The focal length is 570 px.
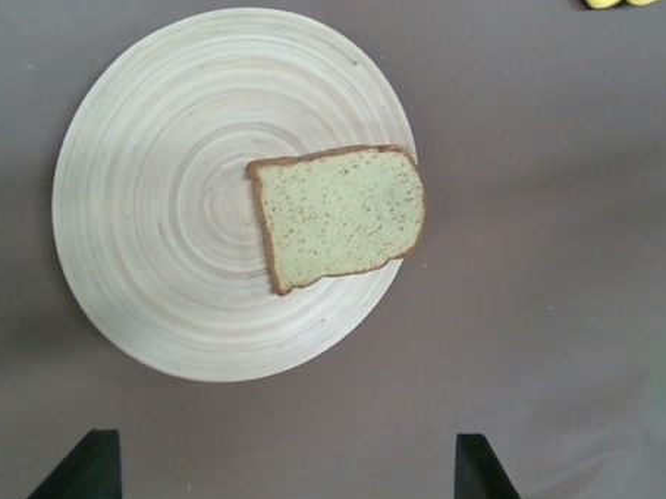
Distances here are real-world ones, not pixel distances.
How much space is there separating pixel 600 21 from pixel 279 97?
0.386 meters

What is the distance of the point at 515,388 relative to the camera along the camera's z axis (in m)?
0.706

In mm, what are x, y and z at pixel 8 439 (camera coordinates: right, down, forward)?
(-254, 149, 444)

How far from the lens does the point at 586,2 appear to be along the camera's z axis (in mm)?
586

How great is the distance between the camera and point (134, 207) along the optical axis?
1.382 feet

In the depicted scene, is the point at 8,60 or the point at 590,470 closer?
the point at 8,60

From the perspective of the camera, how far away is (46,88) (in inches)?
15.28

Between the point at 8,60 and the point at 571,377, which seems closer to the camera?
the point at 8,60

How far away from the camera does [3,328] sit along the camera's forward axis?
1.377 feet

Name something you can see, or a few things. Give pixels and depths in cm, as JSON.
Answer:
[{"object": "plate", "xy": [167, 209], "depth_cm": 43.9}, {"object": "bread", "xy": [338, 217], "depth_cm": 47.9}]

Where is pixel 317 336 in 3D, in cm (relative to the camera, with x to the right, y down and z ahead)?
(-1.4, 7.8, 51.6)

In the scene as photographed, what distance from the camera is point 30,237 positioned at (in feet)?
1.349

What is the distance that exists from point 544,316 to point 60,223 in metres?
0.548

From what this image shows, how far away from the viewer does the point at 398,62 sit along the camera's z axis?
1.668 feet

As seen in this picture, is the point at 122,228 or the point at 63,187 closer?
the point at 63,187

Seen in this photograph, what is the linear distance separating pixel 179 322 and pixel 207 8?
0.808ft

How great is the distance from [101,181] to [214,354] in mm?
171

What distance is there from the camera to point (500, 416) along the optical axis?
0.709 metres
